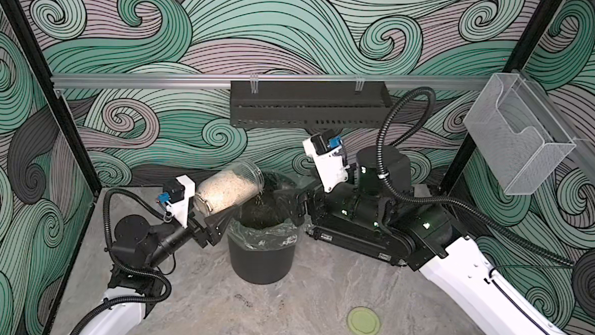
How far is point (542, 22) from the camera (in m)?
0.845
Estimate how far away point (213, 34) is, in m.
0.902
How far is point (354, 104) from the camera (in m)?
0.970
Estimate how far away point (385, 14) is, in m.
0.863
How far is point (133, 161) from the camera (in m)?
1.194
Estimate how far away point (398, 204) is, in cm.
50.1
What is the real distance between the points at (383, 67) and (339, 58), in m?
0.124
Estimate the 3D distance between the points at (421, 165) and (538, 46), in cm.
43.1
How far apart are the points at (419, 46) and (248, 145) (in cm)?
53.5
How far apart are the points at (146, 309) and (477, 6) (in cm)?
97.4
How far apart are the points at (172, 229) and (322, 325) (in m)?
0.480
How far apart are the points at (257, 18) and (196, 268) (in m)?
0.659
